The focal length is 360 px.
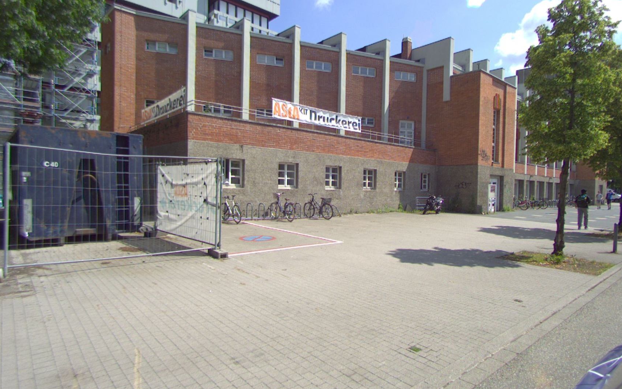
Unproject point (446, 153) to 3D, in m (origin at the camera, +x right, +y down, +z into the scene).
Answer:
(9.32, -2.74, 25.06)

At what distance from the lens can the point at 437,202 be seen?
71.0 ft

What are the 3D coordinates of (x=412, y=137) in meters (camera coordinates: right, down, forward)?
(7.36, -3.98, 26.28)

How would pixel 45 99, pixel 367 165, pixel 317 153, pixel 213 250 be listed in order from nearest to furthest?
pixel 213 250 < pixel 317 153 < pixel 367 165 < pixel 45 99

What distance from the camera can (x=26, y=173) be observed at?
26.4 ft

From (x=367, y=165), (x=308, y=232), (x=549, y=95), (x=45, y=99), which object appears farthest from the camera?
(x=45, y=99)

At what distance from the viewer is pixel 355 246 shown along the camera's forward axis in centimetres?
920

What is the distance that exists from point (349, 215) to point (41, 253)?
13.1m

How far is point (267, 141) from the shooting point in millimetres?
16023

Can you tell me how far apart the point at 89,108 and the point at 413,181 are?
3070cm

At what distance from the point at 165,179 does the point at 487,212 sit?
2025cm

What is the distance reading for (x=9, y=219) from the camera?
5.50 meters

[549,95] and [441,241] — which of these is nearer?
[549,95]

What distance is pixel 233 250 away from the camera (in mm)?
8211

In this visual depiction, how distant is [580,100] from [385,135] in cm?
1694

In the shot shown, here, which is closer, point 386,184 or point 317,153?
point 317,153

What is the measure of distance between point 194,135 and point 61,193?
19.9 feet

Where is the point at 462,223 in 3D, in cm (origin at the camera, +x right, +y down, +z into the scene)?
(678, 123, 1626)

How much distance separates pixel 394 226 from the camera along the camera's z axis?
1420 centimetres

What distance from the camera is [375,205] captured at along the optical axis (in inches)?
830

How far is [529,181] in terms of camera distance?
36.2 meters

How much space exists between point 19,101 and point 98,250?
2602 cm

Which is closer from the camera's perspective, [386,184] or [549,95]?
[549,95]
